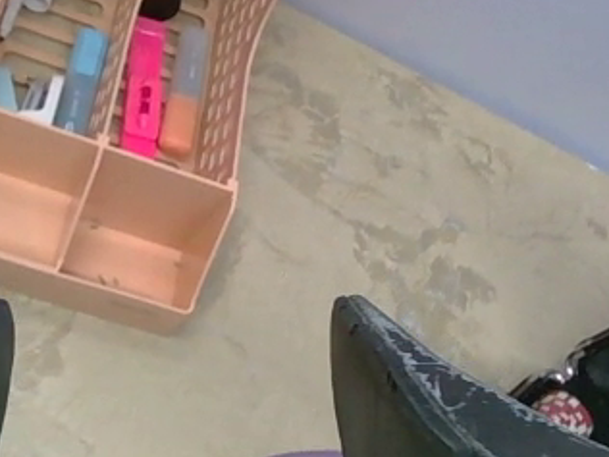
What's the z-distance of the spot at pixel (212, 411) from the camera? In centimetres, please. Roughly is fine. 51 cm
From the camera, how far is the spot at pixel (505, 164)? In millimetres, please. 740 mm
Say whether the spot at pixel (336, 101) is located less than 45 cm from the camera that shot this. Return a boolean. false
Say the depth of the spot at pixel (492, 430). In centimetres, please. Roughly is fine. 9 cm
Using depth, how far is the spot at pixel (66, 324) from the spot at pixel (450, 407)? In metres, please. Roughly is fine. 0.43 m
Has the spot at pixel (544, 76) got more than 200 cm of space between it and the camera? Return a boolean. false
